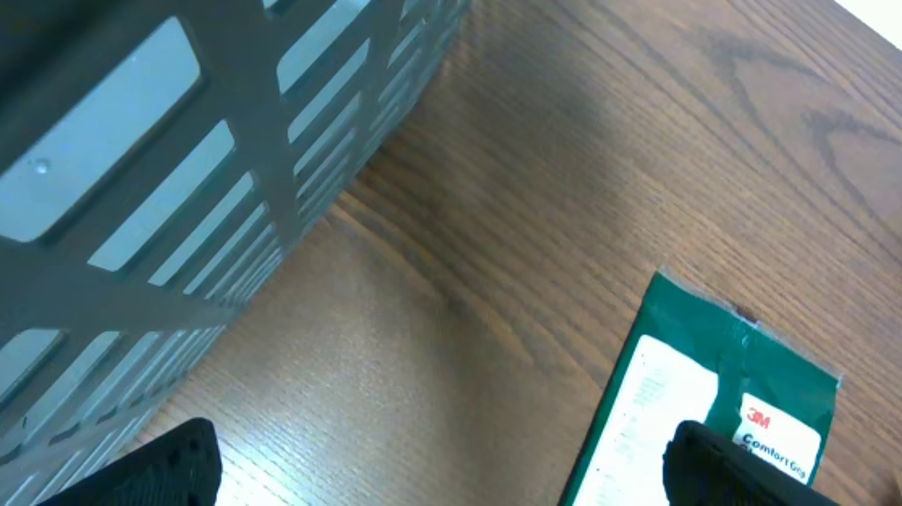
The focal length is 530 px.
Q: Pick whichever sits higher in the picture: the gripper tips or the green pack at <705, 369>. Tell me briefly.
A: The green pack at <705, 369> is higher in the picture.
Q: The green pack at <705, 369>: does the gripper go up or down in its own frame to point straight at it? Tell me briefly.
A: Move the gripper down.
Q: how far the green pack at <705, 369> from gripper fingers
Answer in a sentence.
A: The distance from the fingertips to the green pack at <705, 369> is 263mm.
